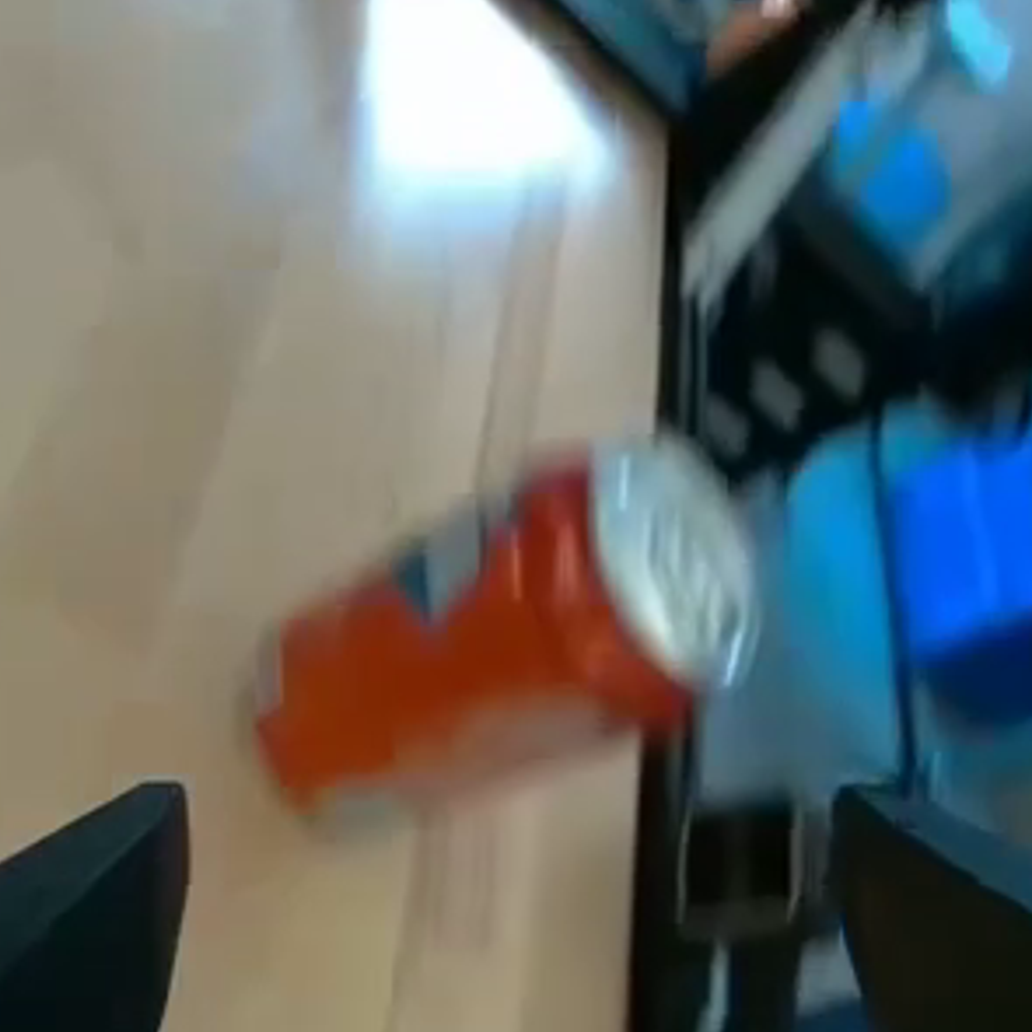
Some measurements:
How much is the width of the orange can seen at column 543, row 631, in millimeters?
56
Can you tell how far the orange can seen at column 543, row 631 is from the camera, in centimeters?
22.9
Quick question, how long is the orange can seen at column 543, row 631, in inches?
5.2
